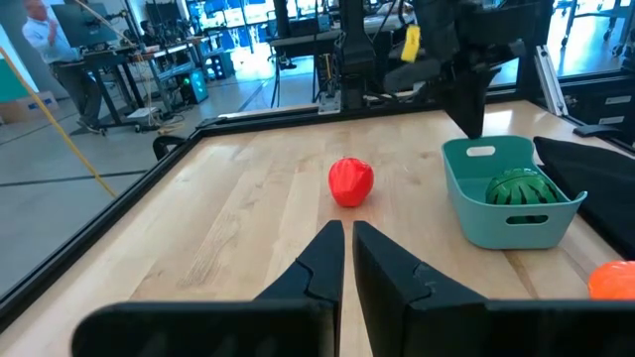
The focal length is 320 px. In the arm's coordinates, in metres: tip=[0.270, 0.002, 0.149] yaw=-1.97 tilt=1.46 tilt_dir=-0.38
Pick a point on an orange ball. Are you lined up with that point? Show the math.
Orange ball: at (611, 279)
Spot straight below the gripper: below the picture
Error right in the picture ≈ 0.186 m
Error up in the picture ≈ 0.087 m
Picture right, in the arm's axes = (cos(yaw), sin(yaw)) = (cos(-1.97), sin(-1.97)) = (-0.389, -0.921)
Picture up, in the arm's axes = (-sin(yaw), cos(yaw)) = (0.921, -0.389)
Move = error right × picture right + error up × picture up = 0.186 × (-0.389, -0.921) + 0.087 × (0.921, -0.389) = (0.008, -0.205) m
New position = tip + move = (0.270, 0.002) + (0.008, -0.205) = (0.278, -0.203) m
Distance to move = √(0.008² + (-0.205)²) = 0.205 m
Lined up (within 0.02 m)? 0.205 ≥ 0.02, so no
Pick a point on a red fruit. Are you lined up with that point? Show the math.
Red fruit: at (351, 178)
Spot straight below the gripper: below the picture
Error right in the picture ≈ 0.013 m
Error up in the picture ≈ 0.273 m
Picture right, in the arm's axes = (cos(yaw), sin(yaw)) = (cos(-1.97), sin(-1.97)) = (-0.389, -0.921)
Picture up, in the arm's axes = (-sin(yaw), cos(yaw)) = (0.921, -0.389)
Move = error right × picture right + error up × picture up = 0.013 × (-0.389, -0.921) + 0.273 × (0.921, -0.389) = (0.246, -0.118) m
New position = tip + move = (0.270, 0.002) + (0.246, -0.118) = (0.516, -0.116) m
Distance to move = √(0.246² + (-0.118)²) = 0.273 m
Lined up (within 0.02 m)? 0.273 ≥ 0.02, so no
